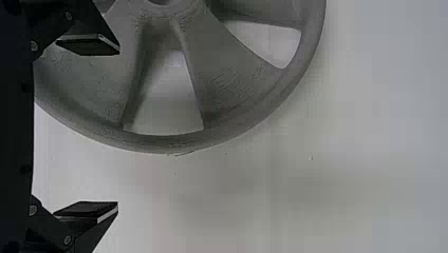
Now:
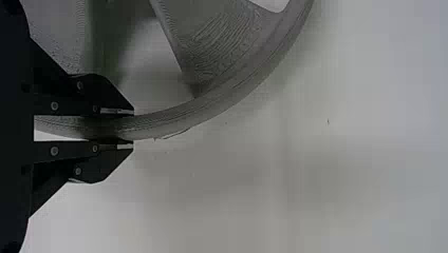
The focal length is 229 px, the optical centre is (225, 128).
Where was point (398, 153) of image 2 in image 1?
[374, 183]
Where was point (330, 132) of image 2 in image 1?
[317, 160]
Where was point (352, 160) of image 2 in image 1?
[333, 186]
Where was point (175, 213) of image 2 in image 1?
[181, 217]
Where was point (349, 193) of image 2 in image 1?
[328, 213]
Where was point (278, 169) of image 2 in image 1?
[270, 188]
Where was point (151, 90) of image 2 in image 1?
[170, 113]
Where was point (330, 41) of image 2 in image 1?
[324, 82]
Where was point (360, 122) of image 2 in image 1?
[344, 154]
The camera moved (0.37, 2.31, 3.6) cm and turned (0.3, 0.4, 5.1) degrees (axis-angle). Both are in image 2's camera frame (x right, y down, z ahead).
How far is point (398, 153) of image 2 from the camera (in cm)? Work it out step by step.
Same point in image 1: (374, 183)
Lens distortion: small
Without the rotation = (374, 183) rotated by (-0.3, -0.4, -5.1) degrees = (376, 171)
Disparity in x = 376 - 398 = -22 px
Pixels from centre = 376 - 225 = 151 px
Depth = (focal length * move right - pixels from centre * move ahead) / disparity = (229 * 0.37 - 151 * 3.6) / (-22) = (84.73 - 543.6) / (-22) = -458.87 / (-22) = 20.9 cm
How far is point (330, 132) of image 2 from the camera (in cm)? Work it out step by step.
Same point in image 1: (317, 160)
Lens distortion: small
Without the rotation = (317, 160) rotated by (-0.3, -0.4, -5.1) degrees = (318, 153)
Disparity in y = 153 - 132 = 21 px
Pixels from centre = 153 - 128 = 25 px
Depth = (focal length * move down - pixels from centre * move ahead) / disparity = (229 * 2.31 - 25 * 3.6) / 21 = (528.99 - 90) / 21 = 438.99 / 21 = 20.9 cm
